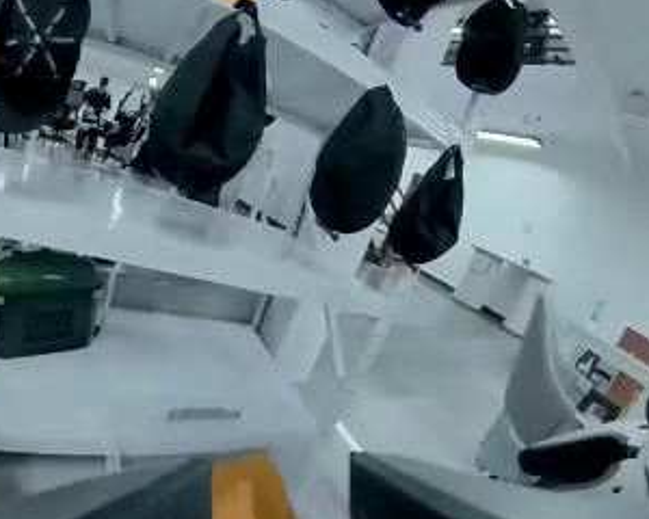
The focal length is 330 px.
| Euclidean distance pixel (206, 158) to pixel (223, 338) (mm) | 862 |
| pixel (223, 338) distance to camera (mm) | 1114 |
| nearer of pixel (511, 104) and pixel (96, 347) | pixel (96, 347) |
| camera-to-pixel (206, 158) distance (mm) | 390 |
| estimated depth of pixel (572, 174) (mm) | 3748 |
| pixel (37, 254) camera distance (mm) | 617 |
| line length pixel (511, 104) to pixel (37, 254) (mm) | 5229 |
| pixel (494, 113) depth value (mm) | 4382 |
